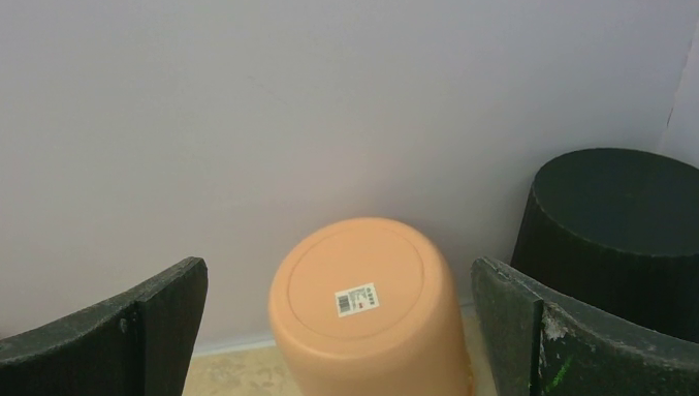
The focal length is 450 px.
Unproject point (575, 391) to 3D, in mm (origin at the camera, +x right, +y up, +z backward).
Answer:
(44, -38, -85)

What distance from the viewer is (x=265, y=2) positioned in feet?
1.363

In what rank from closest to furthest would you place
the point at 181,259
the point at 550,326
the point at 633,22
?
1. the point at 550,326
2. the point at 633,22
3. the point at 181,259

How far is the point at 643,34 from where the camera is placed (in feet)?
1.478

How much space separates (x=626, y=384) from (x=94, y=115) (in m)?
0.531

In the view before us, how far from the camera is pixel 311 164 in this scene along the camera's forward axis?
1.744ft

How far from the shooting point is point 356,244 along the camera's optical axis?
1.682ft

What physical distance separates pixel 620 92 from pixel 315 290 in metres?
0.394

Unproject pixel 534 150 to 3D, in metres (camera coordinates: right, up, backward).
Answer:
(0.219, 0.056, -0.534)

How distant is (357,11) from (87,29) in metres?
0.257

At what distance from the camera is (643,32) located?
45.0 centimetres

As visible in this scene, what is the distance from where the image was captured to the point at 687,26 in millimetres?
447

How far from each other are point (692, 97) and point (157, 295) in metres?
0.562

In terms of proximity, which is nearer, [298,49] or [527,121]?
[298,49]

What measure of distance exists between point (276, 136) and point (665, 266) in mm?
398

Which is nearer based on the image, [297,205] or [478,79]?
[478,79]

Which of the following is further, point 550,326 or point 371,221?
point 371,221

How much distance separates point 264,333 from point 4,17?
53.9 centimetres

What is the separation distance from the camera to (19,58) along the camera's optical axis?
43.5cm

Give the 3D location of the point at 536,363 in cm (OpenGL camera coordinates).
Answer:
(4.3, -3.8, -10.2)

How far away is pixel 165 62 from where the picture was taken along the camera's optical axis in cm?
44.5

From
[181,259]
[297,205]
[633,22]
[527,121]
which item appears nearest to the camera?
[633,22]

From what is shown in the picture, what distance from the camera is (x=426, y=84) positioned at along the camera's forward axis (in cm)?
47.4
